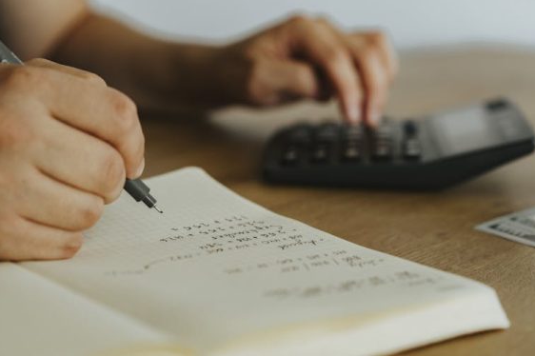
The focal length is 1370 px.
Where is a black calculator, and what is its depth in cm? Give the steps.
Location: (402, 149)
Opposite edges: (263, 163), (533, 134)
Apparent span = √((533 - 263)² + (163 - 134)²) = 272 px
Actual span ≈ 14.3 cm
Distance from the camera = focal length · actual span / apparent span = 1370 · 14.3 / 272 = 72.0 cm
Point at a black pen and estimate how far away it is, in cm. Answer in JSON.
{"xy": [8, 56], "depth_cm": 61.5}
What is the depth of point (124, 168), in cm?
59.0
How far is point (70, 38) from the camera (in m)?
1.012
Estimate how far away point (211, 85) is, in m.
0.873
